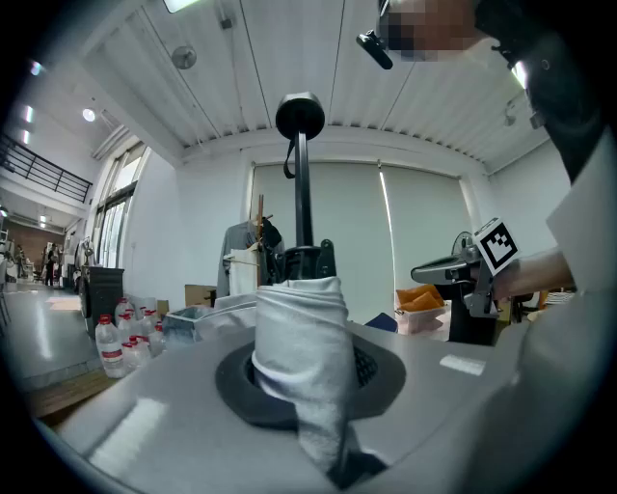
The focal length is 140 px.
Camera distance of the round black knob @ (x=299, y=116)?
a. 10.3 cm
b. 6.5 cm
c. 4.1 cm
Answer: a
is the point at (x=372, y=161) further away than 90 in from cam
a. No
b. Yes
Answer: a
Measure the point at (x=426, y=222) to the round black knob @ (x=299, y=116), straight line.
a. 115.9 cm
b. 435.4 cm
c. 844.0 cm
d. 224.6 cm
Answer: d
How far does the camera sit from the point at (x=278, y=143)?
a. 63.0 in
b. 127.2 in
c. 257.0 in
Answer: a
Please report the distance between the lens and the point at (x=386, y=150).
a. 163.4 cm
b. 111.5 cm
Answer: a
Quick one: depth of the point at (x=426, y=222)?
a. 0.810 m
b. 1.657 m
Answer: b
